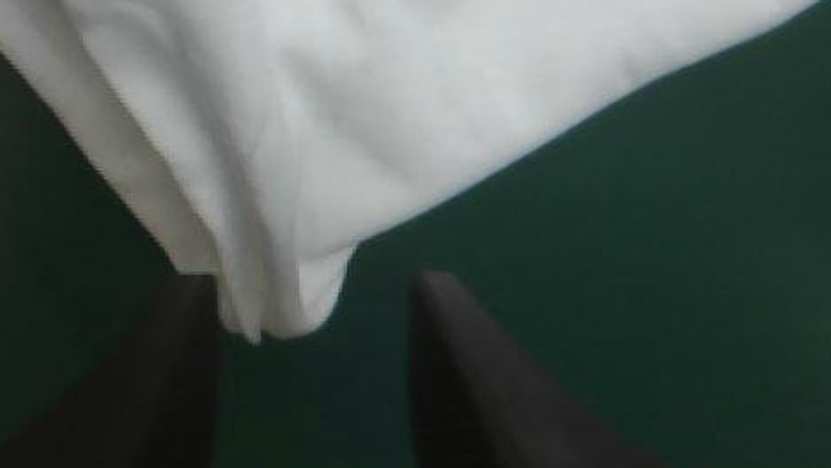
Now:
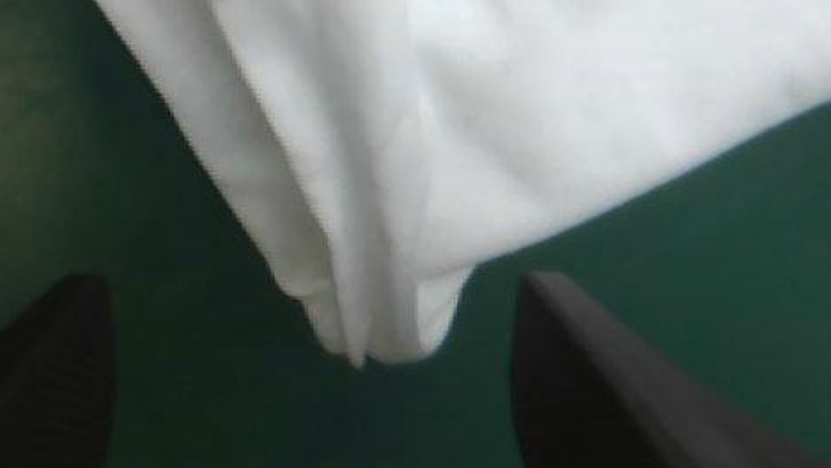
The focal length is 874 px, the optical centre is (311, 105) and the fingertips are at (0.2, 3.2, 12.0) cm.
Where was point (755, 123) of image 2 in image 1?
[597, 99]
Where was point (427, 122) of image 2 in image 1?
[297, 121]
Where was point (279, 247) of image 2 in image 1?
[174, 239]
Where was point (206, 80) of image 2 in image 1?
[91, 91]
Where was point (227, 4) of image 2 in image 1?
[93, 35]
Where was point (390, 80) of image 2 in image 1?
[251, 94]
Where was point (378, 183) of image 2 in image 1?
[250, 184]
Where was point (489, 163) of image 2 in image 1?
[360, 154]
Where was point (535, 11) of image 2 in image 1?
[389, 15]
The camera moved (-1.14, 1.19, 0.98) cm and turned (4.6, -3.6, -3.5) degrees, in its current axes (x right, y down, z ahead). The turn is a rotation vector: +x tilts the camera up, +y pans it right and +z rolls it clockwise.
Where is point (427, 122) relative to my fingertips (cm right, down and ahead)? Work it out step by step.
In image 1: (297, 121)
Lens distortion: small
Without the rotation = (297, 121) rotated by (-4.6, 3.6, 3.5) degrees = (349, 192)
Shift in x = 349 - 427 = -78 px
Pixels from centre = 349 - 311 = 38 px
Depth = (focal length × move right - pixels from centre × move ahead) / shift = (874 × (-1.14) - 38 × 0.98) / (-78) = (-996.36 - 37.24) / (-78) = -1033.6 / (-78) = 13.3 cm
Right of the camera = (x - centre x) × depth / focal length = (427 - 311) × 13.3 / 874 = 1.8 cm
Down from the camera = (y - centre y) × depth / focal length = (122 - 105) × 13.3 / 874 = 0.3 cm
Offset = (right, down, depth) - fingertips = (1.8, 0.3, 13.3) - (0.2, 3.2, 12.0) = (1.6, -2.9, 1.3) cm
Between the fingers? no
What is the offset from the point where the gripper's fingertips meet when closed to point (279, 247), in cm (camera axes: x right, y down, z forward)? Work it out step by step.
In image 1: (174, 239)
Lens distortion: small
Without the rotation = (174, 239) rotated by (-4.6, 3.6, 3.5) degrees = (218, 303)
Shift in x = 218 - 279 = -61 px
Pixels from centre = 218 - 311 = -93 px
Depth = (focal length × move right - pixels from centre × move ahead) / shift = (874 × (-1.14) - (-93) × 0.98) / (-61) = (-996.36 - (-91.14)) / (-61) = -905.22 / (-61) = 14.8 cm
Right of the camera = (x - centre x) × depth / focal length = (279 - 311) × 14.8 / 874 = -0.5 cm
Down from the camera = (y - centre y) × depth / focal length = (247 - 105) × 14.8 / 874 = 2.4 cm
Offset = (right, down, depth) - fingertips = (-0.5, 2.4, 14.8) - (0.2, 3.2, 12.0) = (-0.7, -0.8, 2.8) cm
Between the fingers? no
